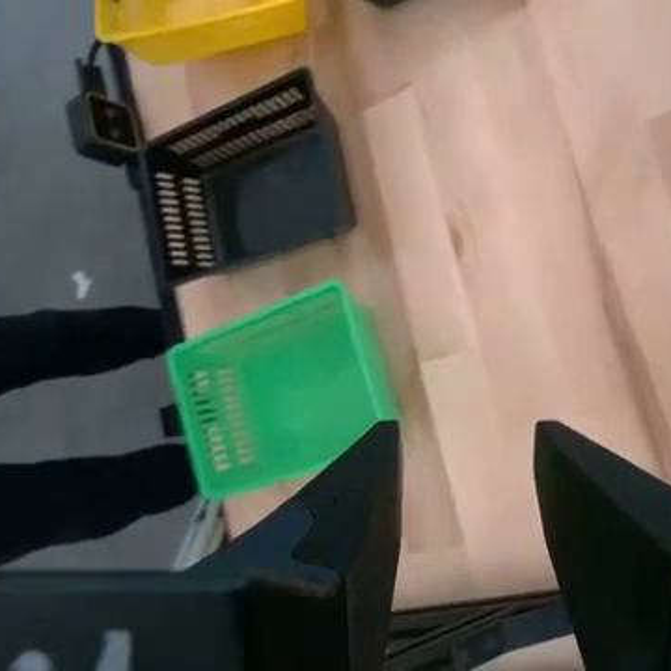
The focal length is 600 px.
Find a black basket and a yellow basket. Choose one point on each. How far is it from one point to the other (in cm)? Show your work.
Black basket: pixel (246, 183), depth ≈ 47.6 cm
Yellow basket: pixel (172, 30), depth ≈ 44.4 cm
Difference in the image plane ≈ 11.6 cm
Depth difference = 47.6 − 44.4 = 3.2 cm
Total distance = √(difference in the image plane² + depth difference²) = √(11.6² + 3.2²) = 12.0 cm
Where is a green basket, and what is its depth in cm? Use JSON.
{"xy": [280, 383], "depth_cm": 46.2}
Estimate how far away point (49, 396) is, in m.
1.741
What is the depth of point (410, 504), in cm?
42.3
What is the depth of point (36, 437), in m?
1.763
